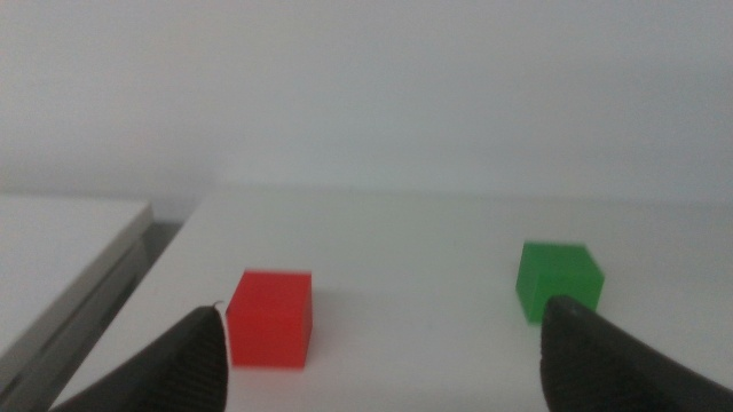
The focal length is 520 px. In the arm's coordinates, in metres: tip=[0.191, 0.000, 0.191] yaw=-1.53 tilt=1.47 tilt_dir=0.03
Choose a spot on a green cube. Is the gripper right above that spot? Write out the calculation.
Green cube: pixel (558, 280)
Going straight down, the gripper lands: below the picture
Gap right in the picture ≈ 0.154 m
Gap up in the picture ≈ 0.234 m
Picture right, in the arm's axes = (cos(yaw), sin(yaw)) = (cos(-1.53), sin(-1.53)) = (0.041, -0.999)
Picture up, in the arm's axes = (-sin(yaw), cos(yaw)) = (0.999, 0.041)
Move = gap right × picture right + gap up × picture up = 0.154 × (0.041, -0.999) + 0.234 × (0.999, 0.041) = (0.240, -0.144) m
New position = tip + move = (0.191, 0.000) + (0.240, -0.144) = (0.431, -0.144) m
Distance to move = √(0.240² + (-0.144)²) = 0.280 m
Lined up (within 0.02 m)? 0.280 ≥ 0.02, so no
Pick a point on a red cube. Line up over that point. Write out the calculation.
Red cube: pixel (269, 318)
Going straight down, the gripper lands: below the picture
Gap right in the picture ≈ -0.060 m
Gap up in the picture ≈ 0.177 m
Picture right, in the arm's axes = (cos(yaw), sin(yaw)) = (cos(-1.53), sin(-1.53)) = (0.041, -0.999)
Picture up, in the arm's axes = (-sin(yaw), cos(yaw)) = (0.999, 0.041)
Move = gap right × picture right + gap up × picture up = -0.060 × (0.041, -0.999) + 0.177 × (0.999, 0.041) = (0.174, 0.067) m
New position = tip + move = (0.191, 0.000) + (0.174, 0.067) = (0.365, 0.067) m
Distance to move = √(0.174² + 0.067²) = 0.186 m
Lined up before the move (within 0.02 m)? 0.186 ≥ 0.02, so no
